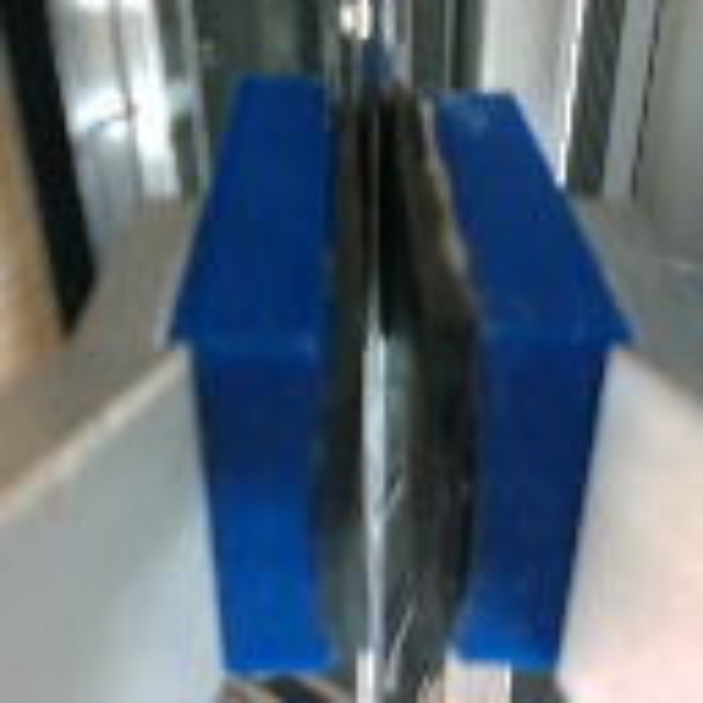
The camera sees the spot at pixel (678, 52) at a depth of 30.7 cm.
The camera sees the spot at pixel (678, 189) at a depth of 33.3 cm.
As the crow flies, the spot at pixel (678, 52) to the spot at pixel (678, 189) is 5.1 cm.
